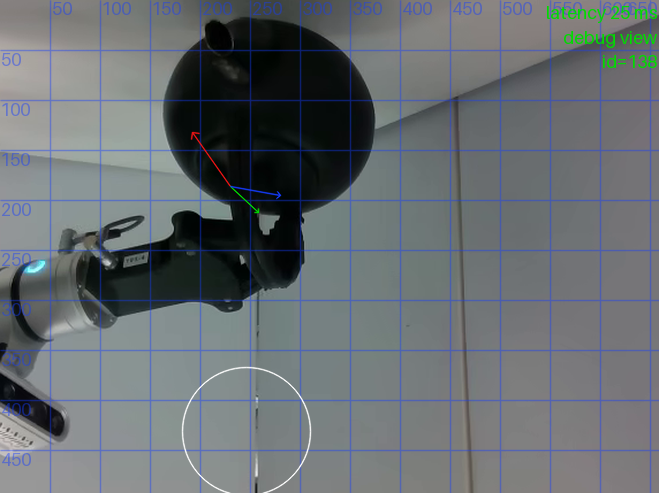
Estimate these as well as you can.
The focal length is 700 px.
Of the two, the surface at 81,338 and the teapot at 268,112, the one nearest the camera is the teapot at 268,112.
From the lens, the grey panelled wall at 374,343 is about 73.5 centimetres away.
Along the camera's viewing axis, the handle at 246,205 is 36.8 centimetres out.
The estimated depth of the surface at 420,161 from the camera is 69.5 centimetres.
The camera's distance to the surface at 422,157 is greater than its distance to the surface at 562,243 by 14.6 centimetres.
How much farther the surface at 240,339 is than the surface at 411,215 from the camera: 24.8 centimetres.
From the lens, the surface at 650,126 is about 49.4 centimetres away.
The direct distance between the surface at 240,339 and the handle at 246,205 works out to 60.4 centimetres.
